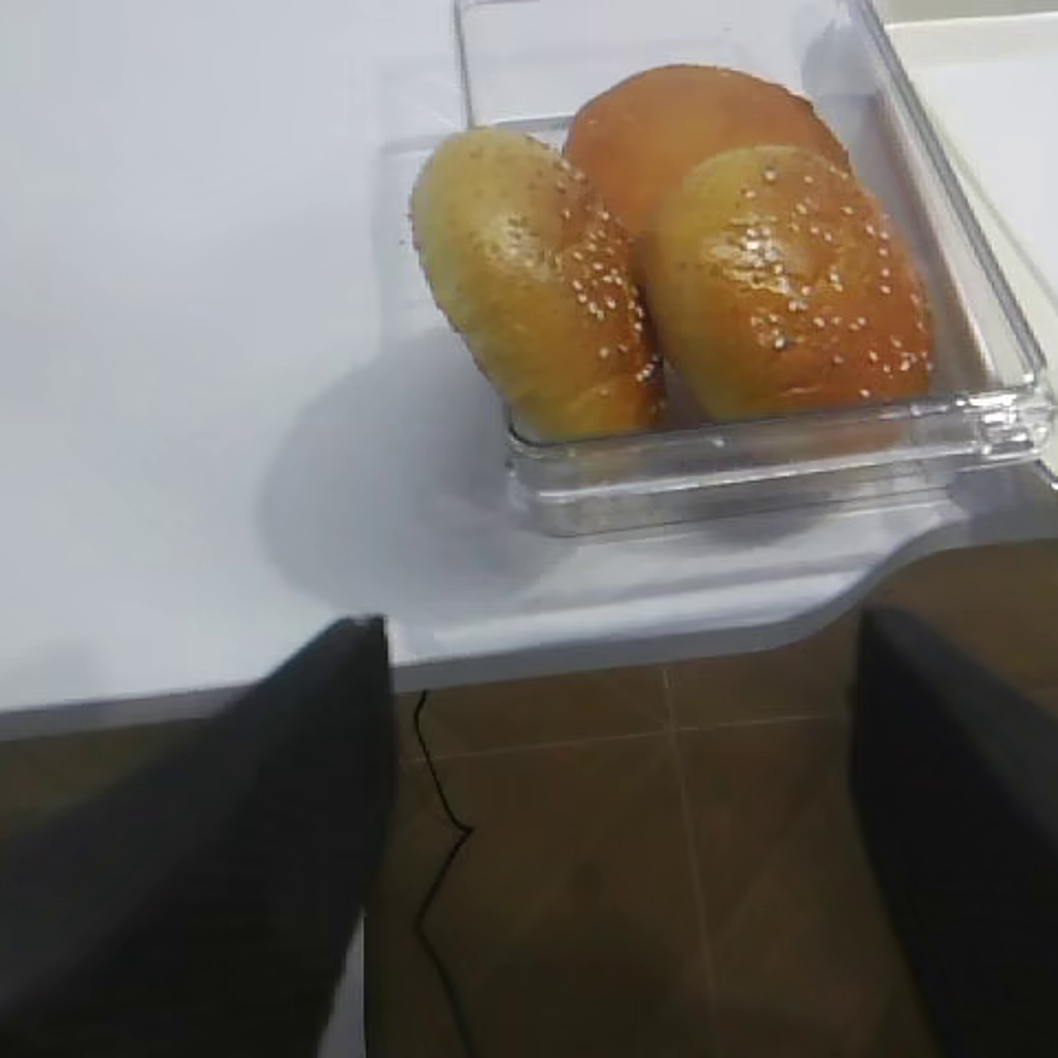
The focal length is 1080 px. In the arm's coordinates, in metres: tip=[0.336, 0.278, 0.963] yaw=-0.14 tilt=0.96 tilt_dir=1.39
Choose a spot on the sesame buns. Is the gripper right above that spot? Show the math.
Sesame buns: pixel (666, 278)
Spot straight below the gripper: (581, 952)
Error right in the picture ≈ 0.017 m
Error up in the picture ≈ 0.133 m
Picture right, in the arm's axes = (cos(yaw), sin(yaw)) = (cos(-0.14), sin(-0.14)) = (0.990, -0.140)
Picture up, in the arm's axes = (-sin(yaw), cos(yaw)) = (0.140, 0.990)
Move = error right · picture right + error up · picture up = 0.017 · (0.990, -0.140) + 0.133 · (0.140, 0.990) = (0.035, 0.129) m
Goal = tip + move = (0.336, 0.278) + (0.035, 0.129) = (0.371, 0.407) m
Distance to move = √(0.035² + 0.129²) = 0.134 m
Lined up (within 0.02 m)? 0.134 ≥ 0.02, so no
